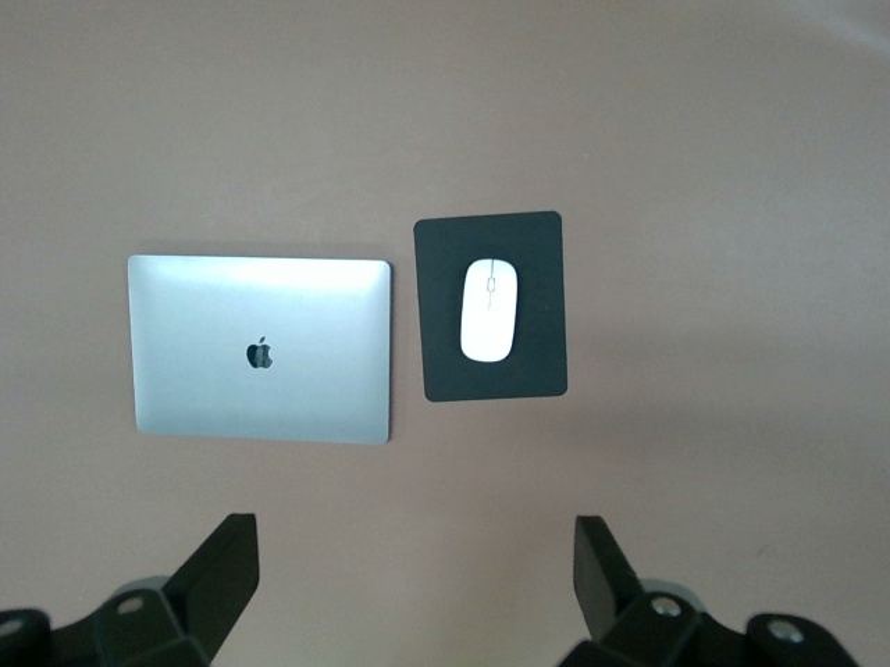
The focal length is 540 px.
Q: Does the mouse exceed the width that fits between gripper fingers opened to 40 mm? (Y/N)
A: Y
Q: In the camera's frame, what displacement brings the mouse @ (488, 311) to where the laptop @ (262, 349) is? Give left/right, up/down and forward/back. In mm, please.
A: Left by 259 mm, down by 42 mm and forward by 28 mm
